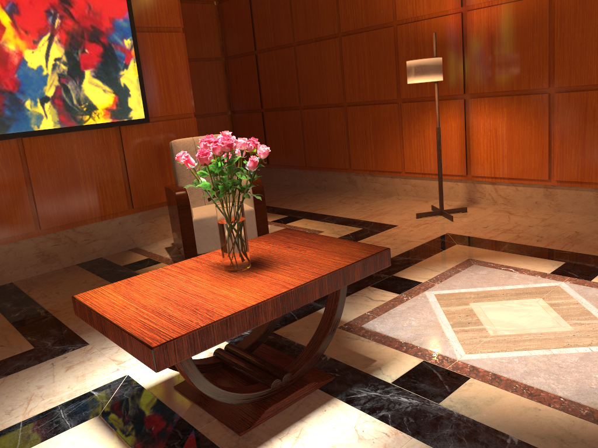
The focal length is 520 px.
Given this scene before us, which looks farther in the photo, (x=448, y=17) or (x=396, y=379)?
(x=448, y=17)

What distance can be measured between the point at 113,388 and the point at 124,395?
96 millimetres

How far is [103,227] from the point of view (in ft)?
15.1

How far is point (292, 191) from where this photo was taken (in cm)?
687

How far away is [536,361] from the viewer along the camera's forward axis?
2.27 meters

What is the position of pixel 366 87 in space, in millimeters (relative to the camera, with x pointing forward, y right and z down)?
(5879, 766, -1321)

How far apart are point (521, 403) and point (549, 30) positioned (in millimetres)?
3454

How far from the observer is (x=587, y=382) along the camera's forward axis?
2087mm

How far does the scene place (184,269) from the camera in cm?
232

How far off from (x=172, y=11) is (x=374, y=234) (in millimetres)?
2767

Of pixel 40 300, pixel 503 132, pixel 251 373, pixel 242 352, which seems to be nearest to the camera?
pixel 251 373

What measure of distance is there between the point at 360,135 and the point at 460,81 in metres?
1.42

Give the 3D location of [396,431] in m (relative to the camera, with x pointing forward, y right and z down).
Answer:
(1.91, 0.36, 0.84)

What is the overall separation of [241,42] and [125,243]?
3831mm

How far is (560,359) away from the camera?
2273mm

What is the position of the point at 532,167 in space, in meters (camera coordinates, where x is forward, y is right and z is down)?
(4.66, 2.10, -0.32)

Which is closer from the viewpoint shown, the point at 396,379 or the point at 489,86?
the point at 396,379

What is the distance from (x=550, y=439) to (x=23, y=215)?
12.9ft

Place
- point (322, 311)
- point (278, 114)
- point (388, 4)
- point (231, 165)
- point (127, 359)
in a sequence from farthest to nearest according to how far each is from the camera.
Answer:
1. point (278, 114)
2. point (388, 4)
3. point (322, 311)
4. point (127, 359)
5. point (231, 165)

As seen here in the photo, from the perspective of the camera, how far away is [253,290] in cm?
197

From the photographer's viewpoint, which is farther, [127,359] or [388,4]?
[388,4]

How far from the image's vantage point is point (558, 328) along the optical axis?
255 cm

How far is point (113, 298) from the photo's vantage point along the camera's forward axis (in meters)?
2.04
